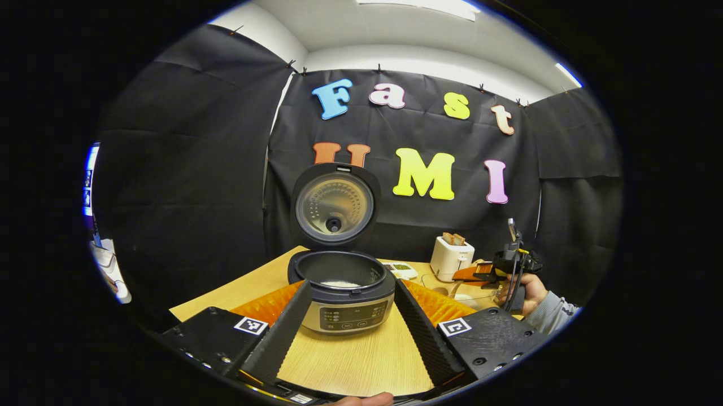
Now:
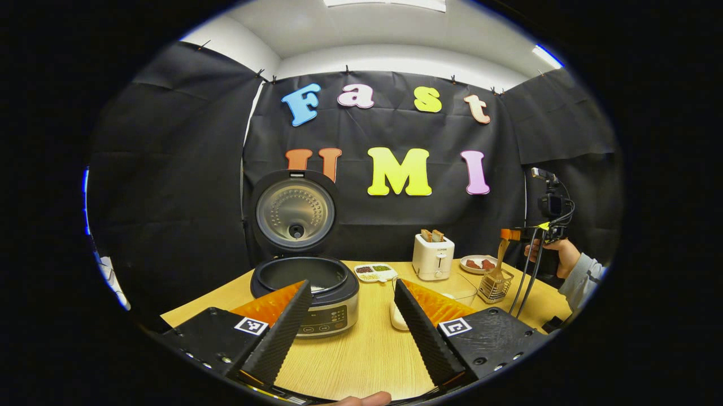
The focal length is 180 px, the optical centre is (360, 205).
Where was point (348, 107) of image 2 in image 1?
[379, 106]
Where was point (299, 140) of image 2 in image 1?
[328, 133]
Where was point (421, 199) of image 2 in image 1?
[443, 203]
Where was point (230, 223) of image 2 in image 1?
[249, 211]
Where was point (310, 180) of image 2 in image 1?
[355, 176]
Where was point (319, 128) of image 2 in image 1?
[349, 124]
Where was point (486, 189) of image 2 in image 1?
[504, 199]
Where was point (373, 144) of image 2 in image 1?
[401, 144]
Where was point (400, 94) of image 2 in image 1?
[430, 98]
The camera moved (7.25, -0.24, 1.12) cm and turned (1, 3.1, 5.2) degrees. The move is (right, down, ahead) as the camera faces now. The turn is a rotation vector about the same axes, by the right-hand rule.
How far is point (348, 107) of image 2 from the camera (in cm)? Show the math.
In image 1: (379, 106)
Lens distortion: too large to triangulate
Depth by eye ≈ 87.7 cm
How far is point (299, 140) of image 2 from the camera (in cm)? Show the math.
In image 1: (328, 133)
Lens distortion: too large to triangulate
Depth by eye ≈ 87.2 cm
